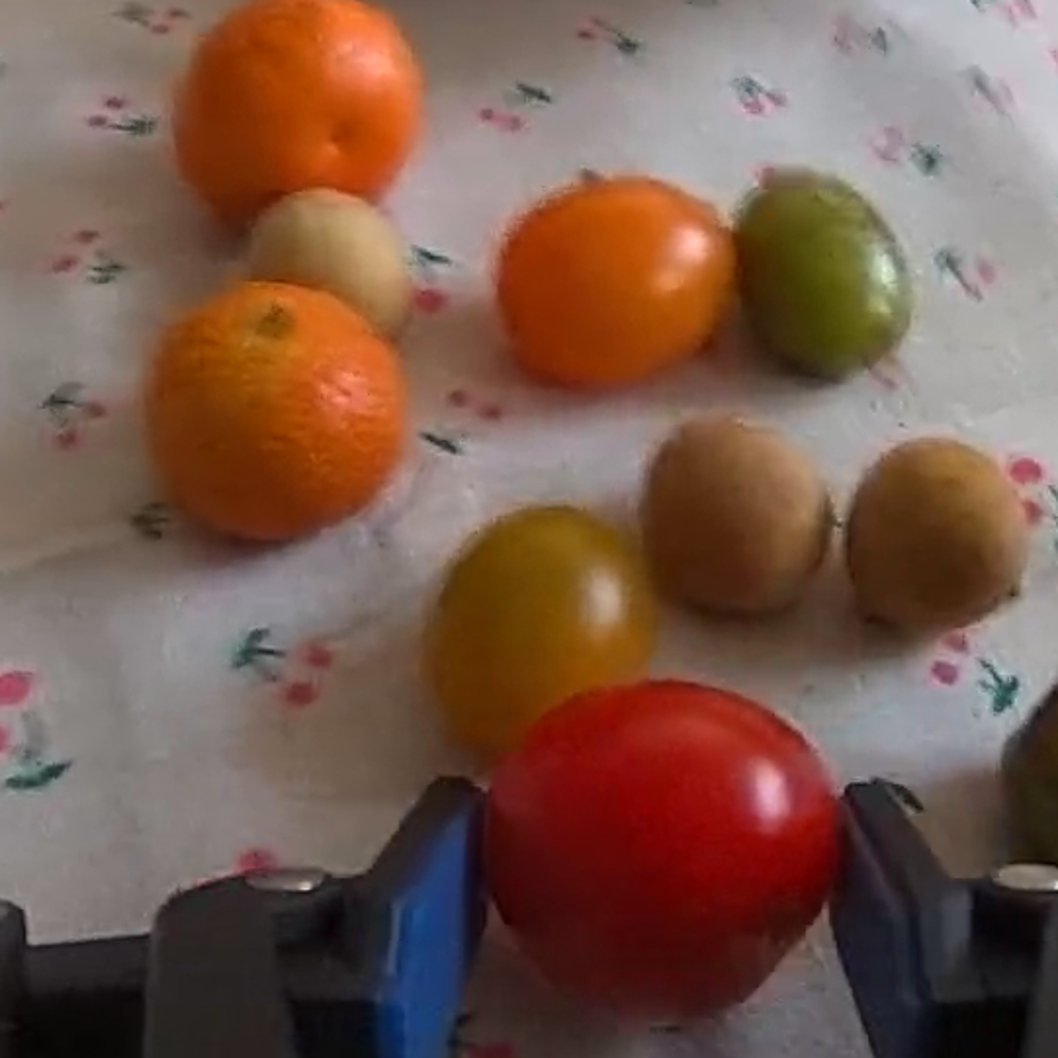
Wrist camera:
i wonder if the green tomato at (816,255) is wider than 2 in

No

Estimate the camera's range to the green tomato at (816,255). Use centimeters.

About 22.7 cm

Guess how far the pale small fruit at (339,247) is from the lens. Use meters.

About 0.217 m

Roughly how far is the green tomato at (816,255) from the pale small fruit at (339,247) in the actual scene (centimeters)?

About 7.4 cm

